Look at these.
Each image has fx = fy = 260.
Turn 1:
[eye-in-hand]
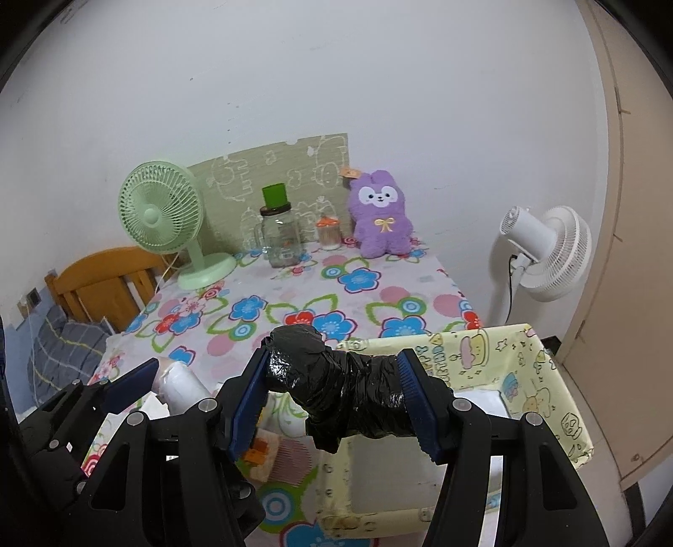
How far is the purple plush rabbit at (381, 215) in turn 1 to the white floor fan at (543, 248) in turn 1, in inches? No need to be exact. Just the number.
18
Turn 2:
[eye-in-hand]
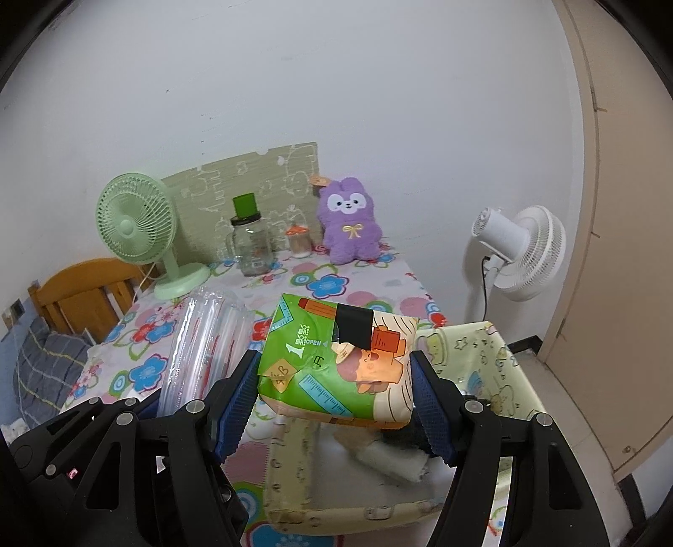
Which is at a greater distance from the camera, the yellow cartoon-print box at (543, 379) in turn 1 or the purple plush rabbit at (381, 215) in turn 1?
purple plush rabbit
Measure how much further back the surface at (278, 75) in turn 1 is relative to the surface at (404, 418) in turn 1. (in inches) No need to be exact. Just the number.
15
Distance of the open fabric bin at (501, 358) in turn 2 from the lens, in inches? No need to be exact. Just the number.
7
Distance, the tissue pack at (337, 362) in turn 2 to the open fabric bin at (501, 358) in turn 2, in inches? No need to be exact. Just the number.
7
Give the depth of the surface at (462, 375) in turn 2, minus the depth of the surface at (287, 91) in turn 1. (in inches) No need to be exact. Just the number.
-10
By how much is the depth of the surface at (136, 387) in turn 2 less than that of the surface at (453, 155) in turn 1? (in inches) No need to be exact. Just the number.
11
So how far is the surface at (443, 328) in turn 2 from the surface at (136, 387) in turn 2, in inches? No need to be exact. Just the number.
17
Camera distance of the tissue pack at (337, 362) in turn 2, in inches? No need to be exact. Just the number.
4
